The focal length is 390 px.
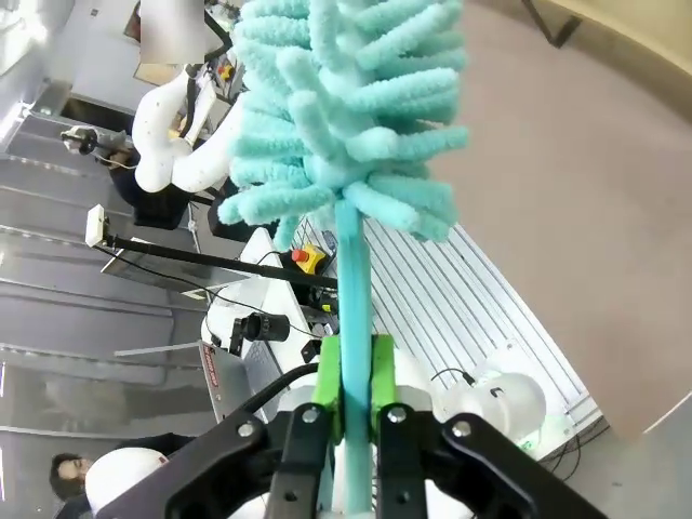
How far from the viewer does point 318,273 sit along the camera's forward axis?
119.1cm

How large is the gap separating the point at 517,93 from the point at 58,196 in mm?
4492

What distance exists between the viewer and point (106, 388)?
98.51 inches

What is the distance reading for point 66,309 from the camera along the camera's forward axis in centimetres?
273.0

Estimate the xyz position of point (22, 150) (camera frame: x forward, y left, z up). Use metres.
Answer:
(3.396, 3.912, 1.405)

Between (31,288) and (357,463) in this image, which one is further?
(31,288)

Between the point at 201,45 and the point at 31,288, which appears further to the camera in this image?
the point at 31,288

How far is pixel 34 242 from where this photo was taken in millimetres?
2861

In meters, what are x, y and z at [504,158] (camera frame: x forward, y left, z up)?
(0.652, -0.289, 0.198)

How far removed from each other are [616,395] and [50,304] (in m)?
3.642

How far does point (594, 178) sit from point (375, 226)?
0.630 meters

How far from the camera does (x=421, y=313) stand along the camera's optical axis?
2.995ft

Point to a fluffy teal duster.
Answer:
[347,107]

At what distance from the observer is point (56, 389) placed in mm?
2188

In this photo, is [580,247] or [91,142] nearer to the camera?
[580,247]

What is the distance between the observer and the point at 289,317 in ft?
3.681

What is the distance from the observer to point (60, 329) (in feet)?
8.416

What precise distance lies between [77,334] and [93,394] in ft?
1.881
